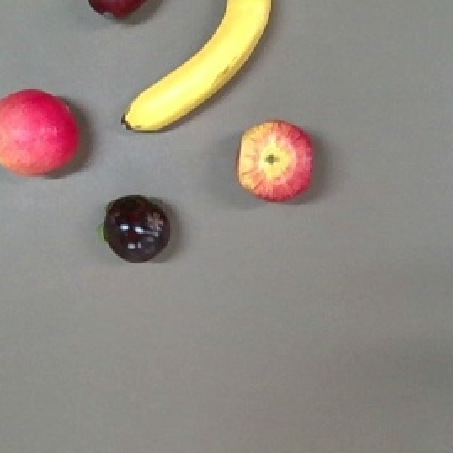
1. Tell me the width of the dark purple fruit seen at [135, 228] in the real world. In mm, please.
61 mm
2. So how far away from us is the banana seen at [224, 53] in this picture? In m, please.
0.563 m
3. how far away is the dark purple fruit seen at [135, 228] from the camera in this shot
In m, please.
0.570 m
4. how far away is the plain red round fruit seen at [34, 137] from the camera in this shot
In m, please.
0.558 m
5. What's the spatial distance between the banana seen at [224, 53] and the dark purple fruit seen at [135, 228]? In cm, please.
17.0 cm
